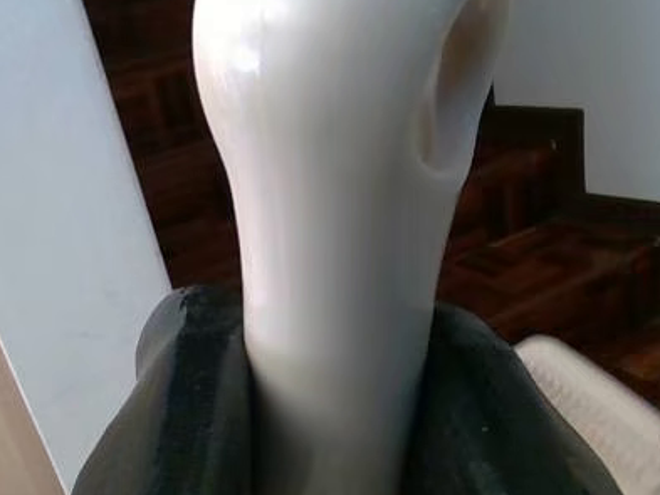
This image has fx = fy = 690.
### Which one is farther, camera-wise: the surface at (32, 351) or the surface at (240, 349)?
I'd go with the surface at (32, 351).

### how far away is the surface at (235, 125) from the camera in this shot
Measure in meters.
The surface at (235, 125) sits about 0.06 meters away.

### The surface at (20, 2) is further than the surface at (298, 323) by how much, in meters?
Around 0.42 meters deeper.

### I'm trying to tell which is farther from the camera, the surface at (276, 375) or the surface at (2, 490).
The surface at (2, 490) is the farther one.

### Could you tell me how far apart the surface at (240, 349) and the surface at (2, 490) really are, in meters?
Around 1.10 meters, point to point.

